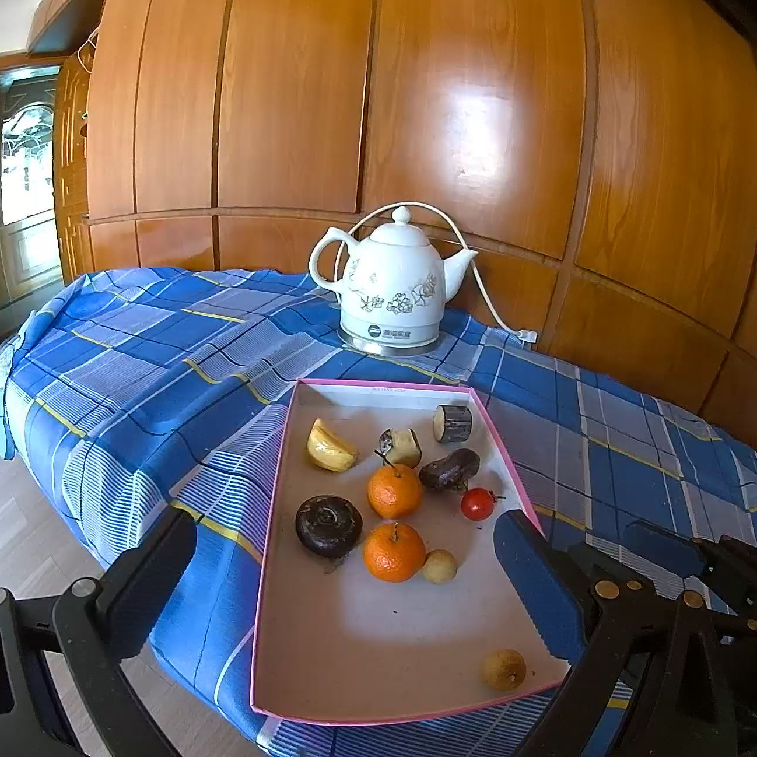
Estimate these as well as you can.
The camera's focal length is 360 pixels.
Between the small red tomato seen at (478, 503) and the dark round fruit seen at (329, 524), how far is it?
114 millimetres.
Which of these is closer to the viewer: the white floral electric kettle seen at (397, 284) or the small pale round fruit seen at (439, 568)?
The small pale round fruit.
need width of the dark round fruit seen at (329, 524)
45 millimetres.
